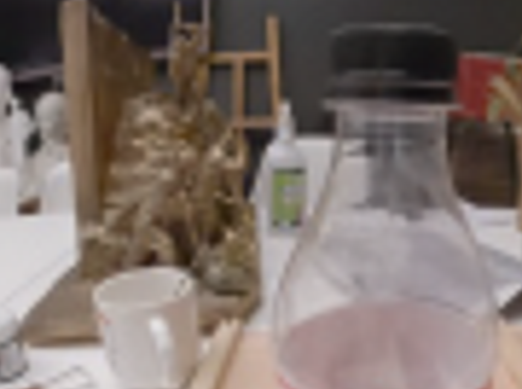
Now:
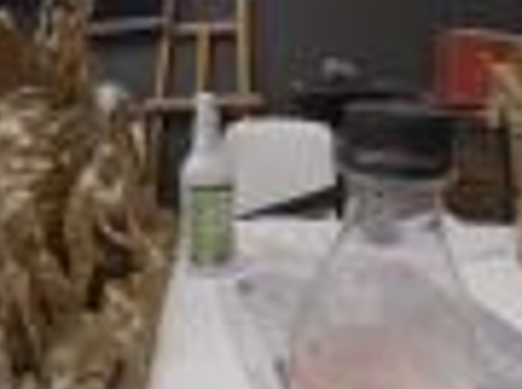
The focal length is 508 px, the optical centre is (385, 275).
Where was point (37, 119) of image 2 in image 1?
[173, 111]
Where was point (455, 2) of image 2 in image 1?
[463, 28]
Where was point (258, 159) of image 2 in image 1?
hidden
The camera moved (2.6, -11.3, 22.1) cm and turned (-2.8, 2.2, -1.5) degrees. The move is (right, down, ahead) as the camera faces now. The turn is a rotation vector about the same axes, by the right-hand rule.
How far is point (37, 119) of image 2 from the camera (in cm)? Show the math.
In image 1: (173, 111)
Lens distortion: too large to triangulate
Depth by eye ≈ 38.0 cm
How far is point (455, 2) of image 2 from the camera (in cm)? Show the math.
In image 1: (463, 28)
Lens distortion: too large to triangulate
Depth by eye ≈ 208.6 cm
